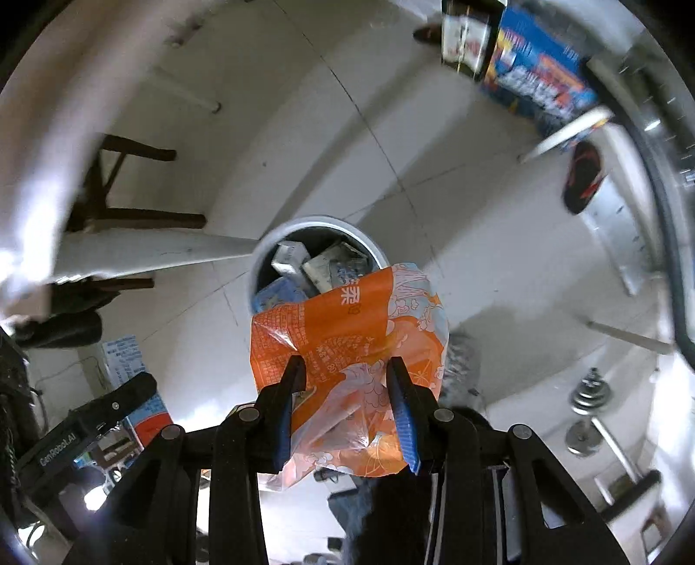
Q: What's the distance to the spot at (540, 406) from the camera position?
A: 564mm.
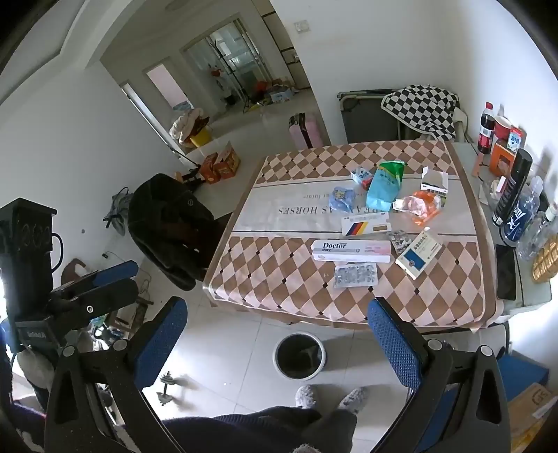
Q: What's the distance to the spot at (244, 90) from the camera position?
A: 3763mm.
